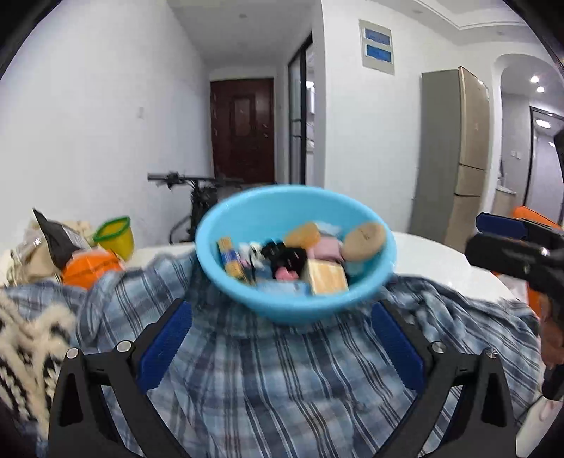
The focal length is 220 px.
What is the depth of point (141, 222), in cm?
111.2
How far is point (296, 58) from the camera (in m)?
2.10
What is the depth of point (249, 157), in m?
3.97
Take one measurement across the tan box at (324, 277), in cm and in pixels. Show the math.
Real size ≈ 6.5 cm
Opposite edges: (301, 277), (345, 277)
Apparent size = 345 − 301 = 44 px
